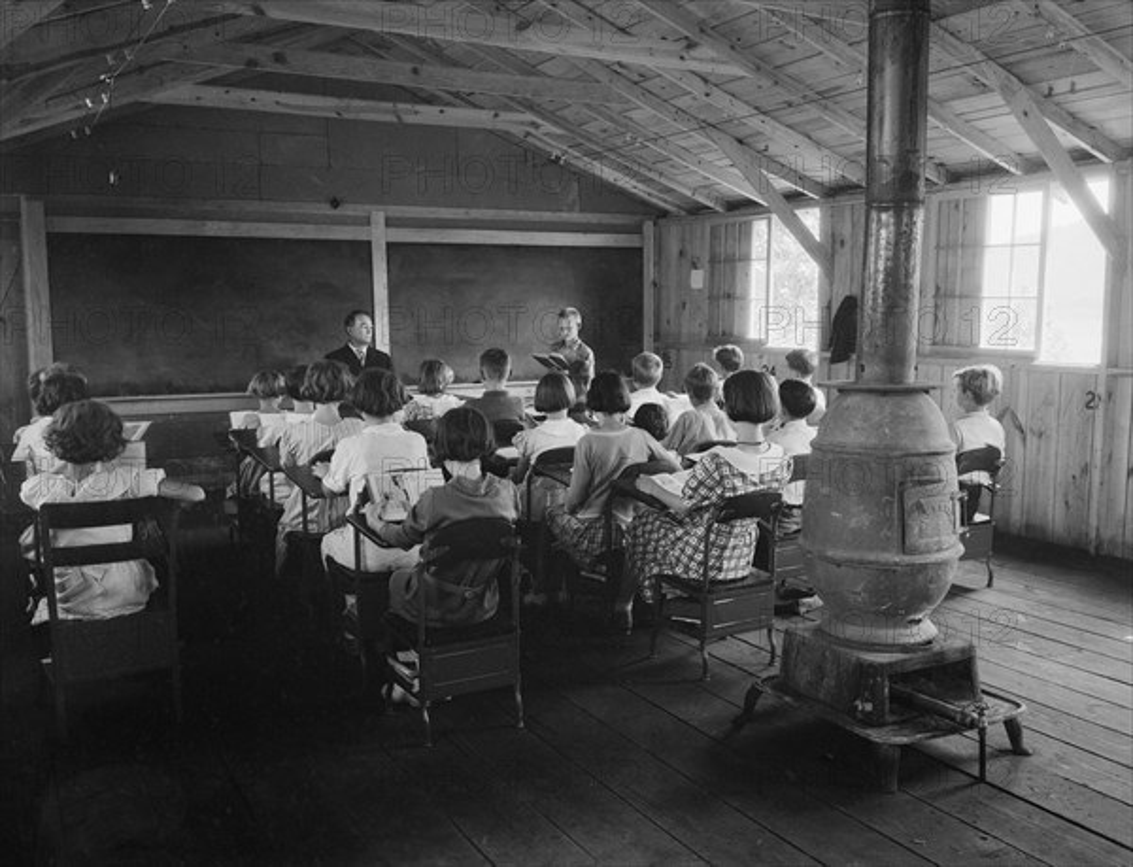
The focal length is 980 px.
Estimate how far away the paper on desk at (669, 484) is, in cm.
406.6
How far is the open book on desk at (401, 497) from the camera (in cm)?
387.1
